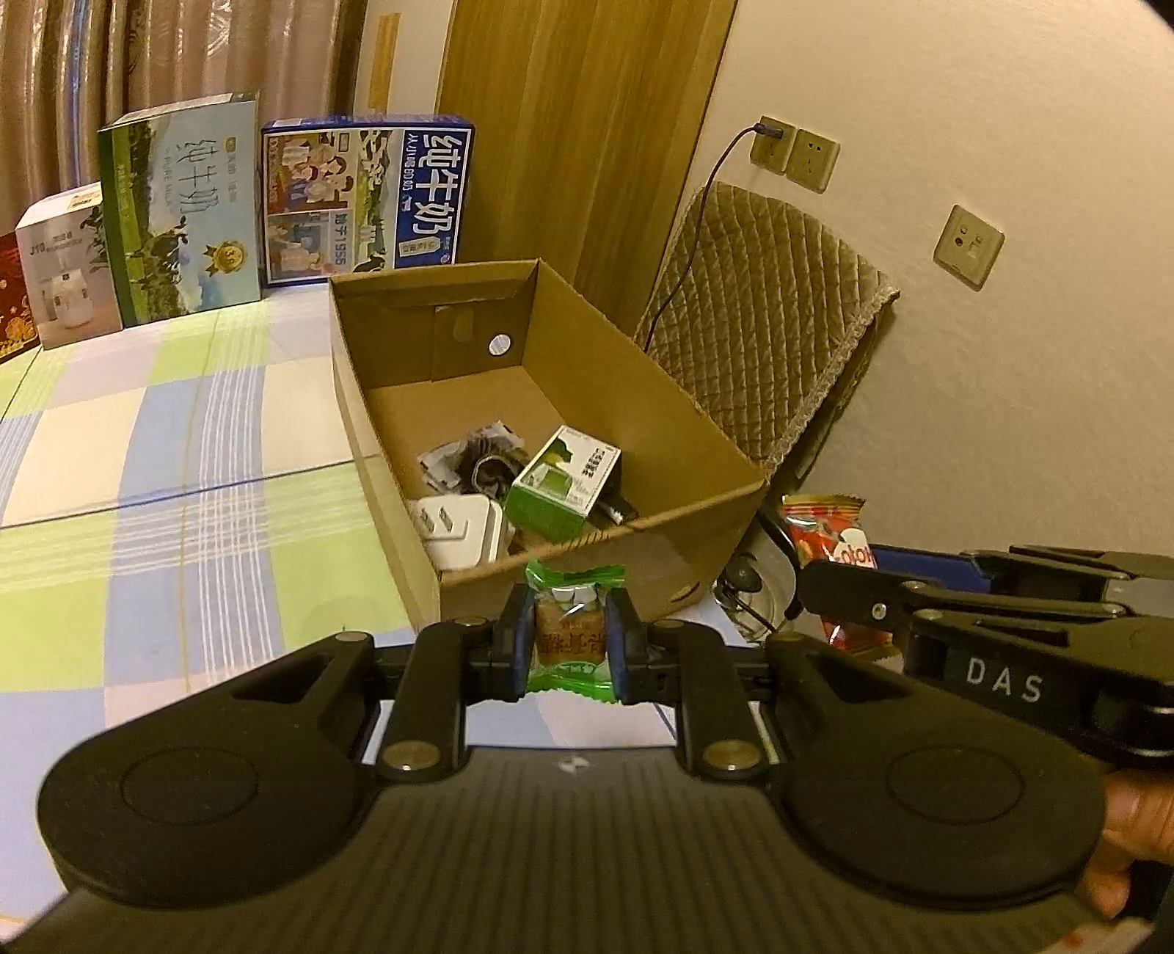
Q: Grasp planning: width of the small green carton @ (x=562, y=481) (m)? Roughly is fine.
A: 0.06 m
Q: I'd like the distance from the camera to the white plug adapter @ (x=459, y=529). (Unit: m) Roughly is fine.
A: The camera is 0.32 m from the white plug adapter @ (x=459, y=529).
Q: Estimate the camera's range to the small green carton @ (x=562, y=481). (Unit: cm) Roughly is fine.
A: Approximately 39 cm.
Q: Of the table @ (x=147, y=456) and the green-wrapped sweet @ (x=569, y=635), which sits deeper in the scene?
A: The table, it's more distant.
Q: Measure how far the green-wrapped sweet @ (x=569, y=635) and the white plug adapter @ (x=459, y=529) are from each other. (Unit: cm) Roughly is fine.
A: 21 cm or so.
